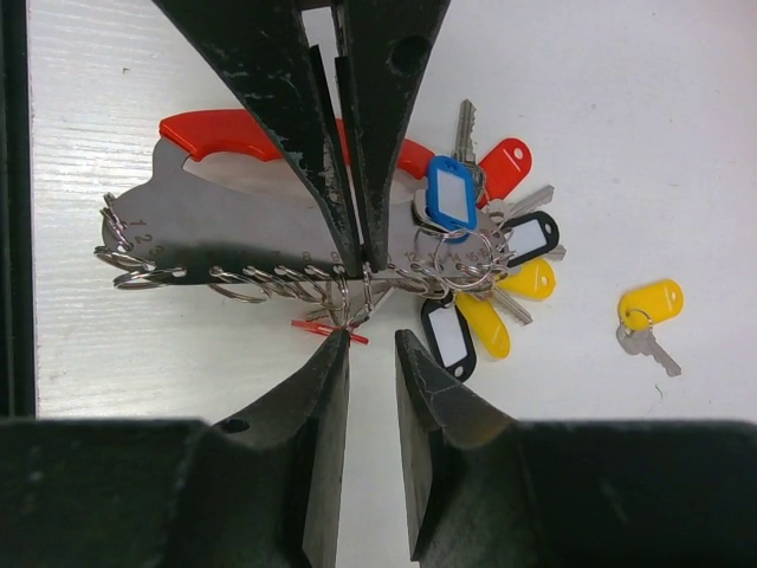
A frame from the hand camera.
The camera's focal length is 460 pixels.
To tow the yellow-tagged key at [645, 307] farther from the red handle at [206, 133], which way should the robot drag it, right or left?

Right

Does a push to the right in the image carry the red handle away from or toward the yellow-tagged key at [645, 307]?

Toward

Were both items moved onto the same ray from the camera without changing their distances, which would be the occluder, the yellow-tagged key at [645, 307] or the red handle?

The red handle

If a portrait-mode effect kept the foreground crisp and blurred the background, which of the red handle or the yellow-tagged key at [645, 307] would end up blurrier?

The yellow-tagged key

